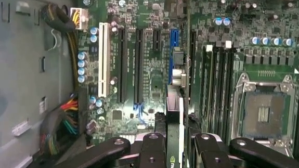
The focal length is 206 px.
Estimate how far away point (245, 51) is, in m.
0.249
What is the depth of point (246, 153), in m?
0.092
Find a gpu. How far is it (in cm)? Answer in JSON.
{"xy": [175, 137], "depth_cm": 12.7}
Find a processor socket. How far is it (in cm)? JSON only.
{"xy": [263, 114], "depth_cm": 25.6}
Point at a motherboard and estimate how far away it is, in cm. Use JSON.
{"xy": [150, 60], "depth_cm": 24.8}
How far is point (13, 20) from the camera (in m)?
0.151
